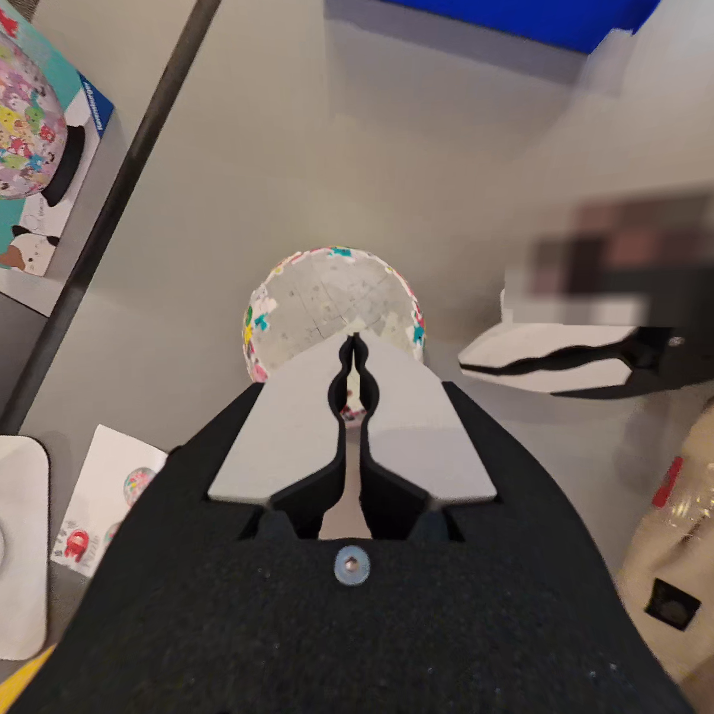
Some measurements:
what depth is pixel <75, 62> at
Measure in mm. 306 mm
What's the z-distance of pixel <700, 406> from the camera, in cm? 26.6 cm
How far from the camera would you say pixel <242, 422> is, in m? 0.081 m
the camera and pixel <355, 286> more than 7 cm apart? Yes
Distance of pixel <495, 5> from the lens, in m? 0.260 m
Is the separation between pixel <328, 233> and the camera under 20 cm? No
